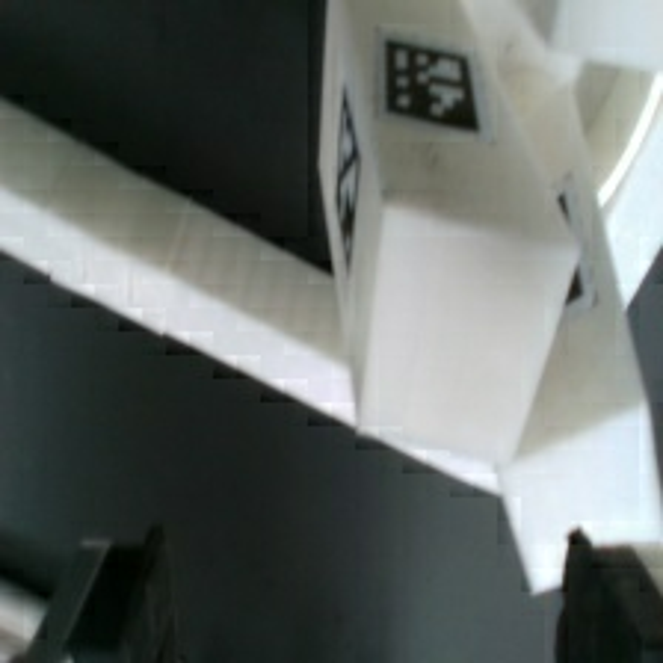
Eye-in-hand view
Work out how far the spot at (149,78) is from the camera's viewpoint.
The depth is 19.8 centimeters.
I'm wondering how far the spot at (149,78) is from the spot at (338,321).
About 10.0 centimeters apart.
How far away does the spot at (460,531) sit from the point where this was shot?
Estimated at 29.5 centimeters.
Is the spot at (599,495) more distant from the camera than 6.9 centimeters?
yep
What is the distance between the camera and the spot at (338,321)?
Its depth is about 21.4 centimeters.
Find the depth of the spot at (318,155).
Its depth is about 20.3 centimeters.
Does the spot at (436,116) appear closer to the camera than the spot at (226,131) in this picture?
yep
